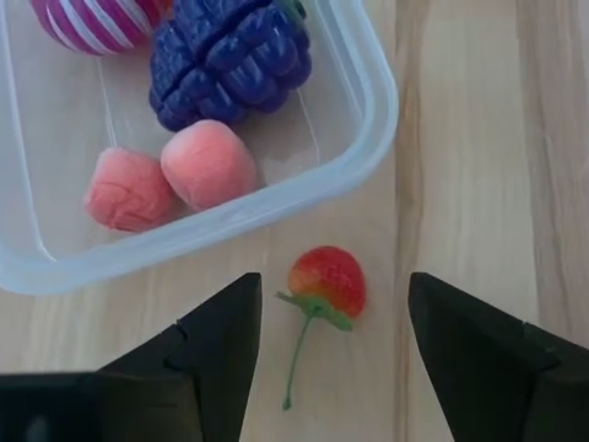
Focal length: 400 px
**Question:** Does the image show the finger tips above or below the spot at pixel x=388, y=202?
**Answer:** Below.

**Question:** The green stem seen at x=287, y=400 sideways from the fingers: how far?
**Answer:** 1.5 centimetres to the left.

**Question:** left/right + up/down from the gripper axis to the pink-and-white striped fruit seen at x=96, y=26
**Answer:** 8.6 centimetres to the left; 7.4 centimetres up.

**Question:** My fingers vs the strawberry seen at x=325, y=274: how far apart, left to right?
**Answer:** 0.3 centimetres to the left.

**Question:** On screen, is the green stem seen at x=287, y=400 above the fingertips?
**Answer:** No.

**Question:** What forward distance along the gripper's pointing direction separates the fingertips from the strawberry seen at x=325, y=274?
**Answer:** 1.5 centimetres.

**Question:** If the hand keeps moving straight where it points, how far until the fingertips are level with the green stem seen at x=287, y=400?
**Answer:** 0.9 centimetres.

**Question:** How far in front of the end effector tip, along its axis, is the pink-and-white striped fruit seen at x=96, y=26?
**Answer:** 6.4 centimetres.

